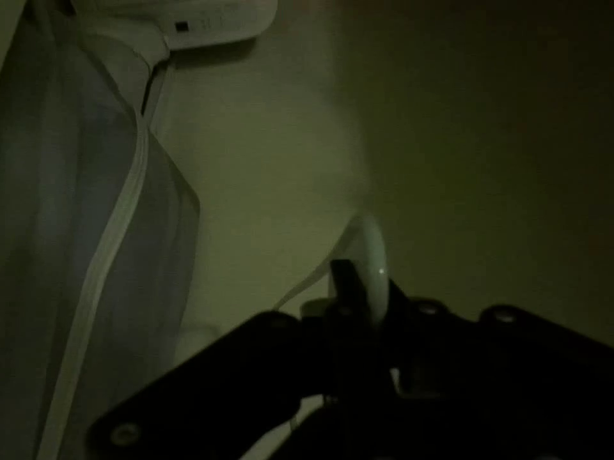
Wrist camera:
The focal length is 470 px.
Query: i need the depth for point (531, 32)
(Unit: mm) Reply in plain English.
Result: Depth: 1105 mm.
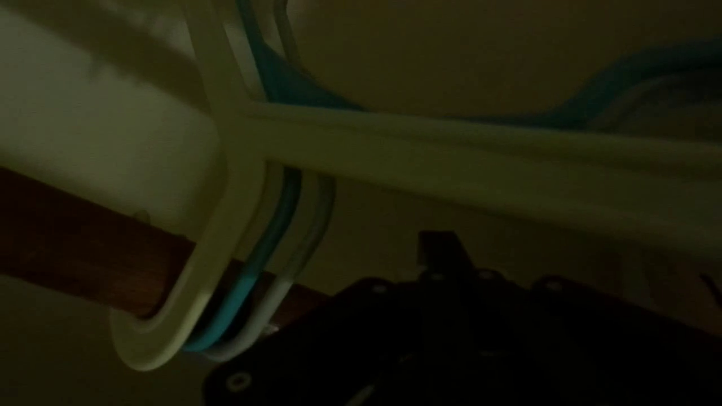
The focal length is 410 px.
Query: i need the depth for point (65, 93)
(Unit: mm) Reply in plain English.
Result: Depth: 339 mm.
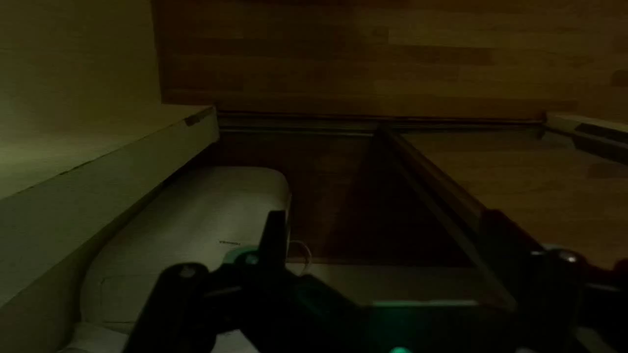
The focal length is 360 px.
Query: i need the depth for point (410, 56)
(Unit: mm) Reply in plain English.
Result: Depth: 1054 mm.
